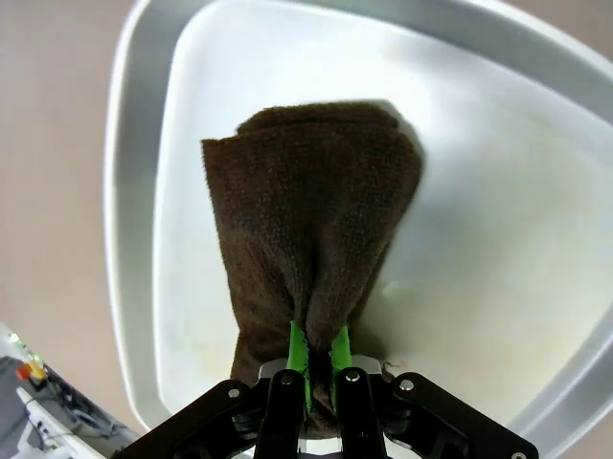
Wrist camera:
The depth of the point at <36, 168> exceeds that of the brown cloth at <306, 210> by 8.9 centimetres.
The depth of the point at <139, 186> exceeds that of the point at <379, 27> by 5.2 centimetres.
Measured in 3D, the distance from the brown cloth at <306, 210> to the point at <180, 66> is 9.5 centimetres.
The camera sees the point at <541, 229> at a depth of 12.7 centimetres.
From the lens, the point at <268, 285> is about 13.7 centimetres away.
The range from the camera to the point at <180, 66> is 14.5 centimetres.
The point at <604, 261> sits 12.0 centimetres from the camera.
